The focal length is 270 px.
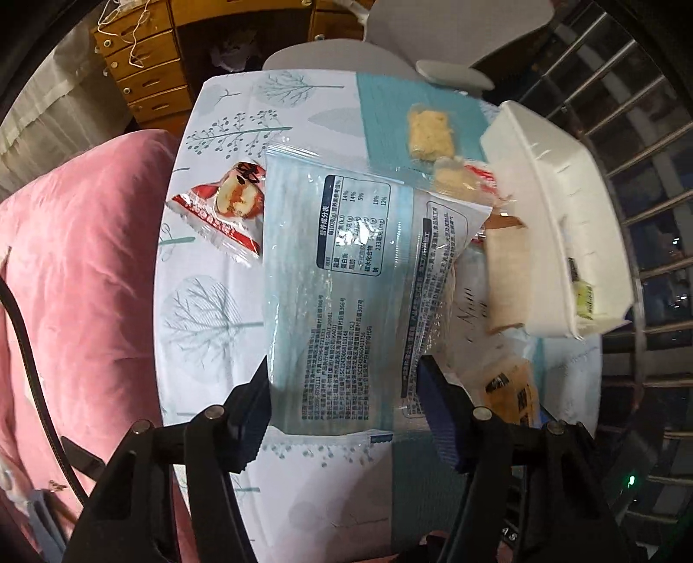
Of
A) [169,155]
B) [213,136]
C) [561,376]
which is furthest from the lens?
[169,155]

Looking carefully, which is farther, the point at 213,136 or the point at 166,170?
the point at 166,170

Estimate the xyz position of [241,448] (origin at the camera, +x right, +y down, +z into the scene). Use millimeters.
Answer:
(-31, 46, 66)

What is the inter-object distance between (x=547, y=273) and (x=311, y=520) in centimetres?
36.1

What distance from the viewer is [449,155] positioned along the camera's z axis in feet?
0.903

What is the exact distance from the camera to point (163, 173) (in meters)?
0.419

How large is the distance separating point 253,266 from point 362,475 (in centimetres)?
23.0

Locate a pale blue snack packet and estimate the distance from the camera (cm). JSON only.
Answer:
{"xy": [347, 282], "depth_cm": 10.2}

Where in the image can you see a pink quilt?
(78,282)

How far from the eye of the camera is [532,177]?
0.229 meters

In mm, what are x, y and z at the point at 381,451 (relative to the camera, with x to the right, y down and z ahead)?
(35, 153, 228)

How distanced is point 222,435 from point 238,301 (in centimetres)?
17.9

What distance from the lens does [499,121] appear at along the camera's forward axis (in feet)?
0.857

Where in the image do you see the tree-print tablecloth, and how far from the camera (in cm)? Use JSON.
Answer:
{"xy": [217, 303], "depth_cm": 22.7}

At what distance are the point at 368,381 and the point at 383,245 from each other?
56 millimetres

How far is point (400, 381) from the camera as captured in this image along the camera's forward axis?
109 mm

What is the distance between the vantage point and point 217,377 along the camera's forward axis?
215 millimetres

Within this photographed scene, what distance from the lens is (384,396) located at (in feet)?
0.354

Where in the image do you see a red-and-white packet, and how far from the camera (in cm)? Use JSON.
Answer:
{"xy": [225, 208], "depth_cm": 18.8}

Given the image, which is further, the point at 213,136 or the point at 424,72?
the point at 424,72

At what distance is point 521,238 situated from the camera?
250mm
